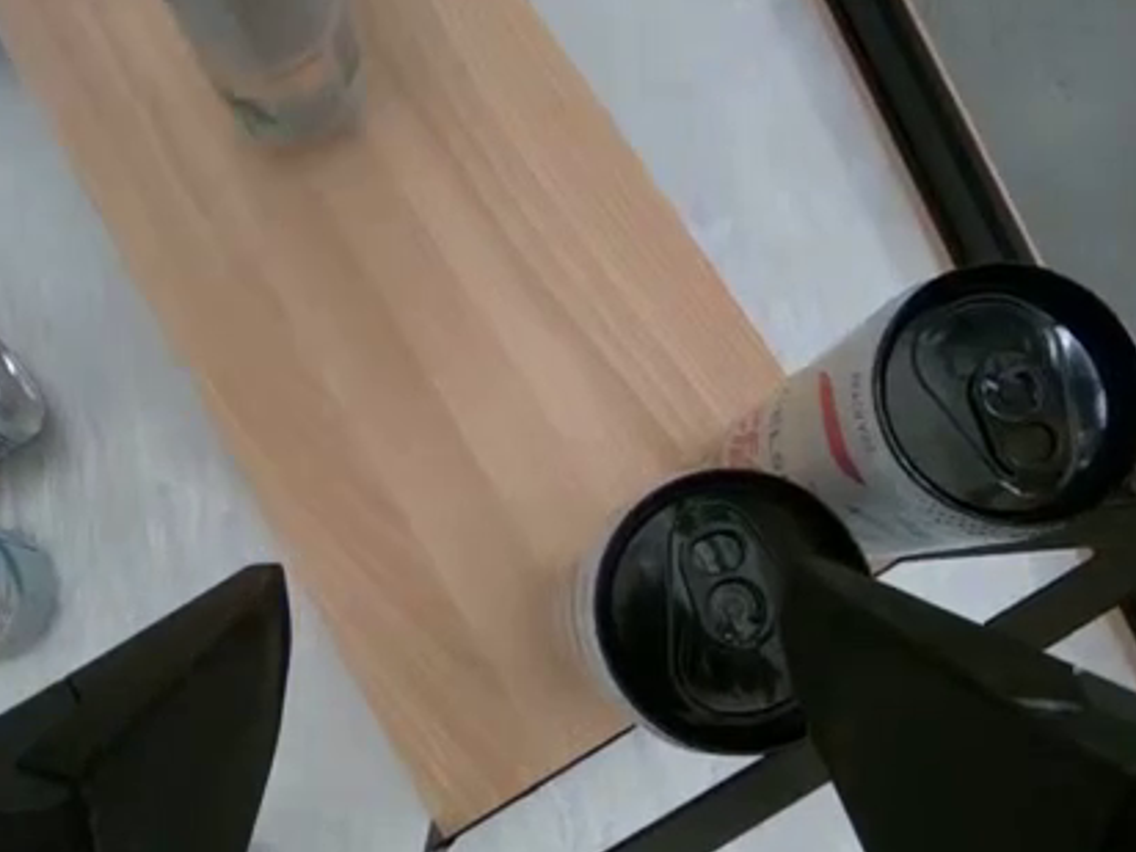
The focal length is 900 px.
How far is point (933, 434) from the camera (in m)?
0.177
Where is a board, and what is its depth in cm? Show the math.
Position in the image: (401, 384)
Edge pixels: (210, 407), (644, 168)
Size in the image = sqrt((644 - 210)**2 + (407 - 168)**2) = 495 px
True size ~ 19.3 cm
Distance = focal length * true size / size in the image = 900 * 19.3 / 495 = 35.1 cm
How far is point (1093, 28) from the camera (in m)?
1.292
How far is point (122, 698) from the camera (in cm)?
7.0
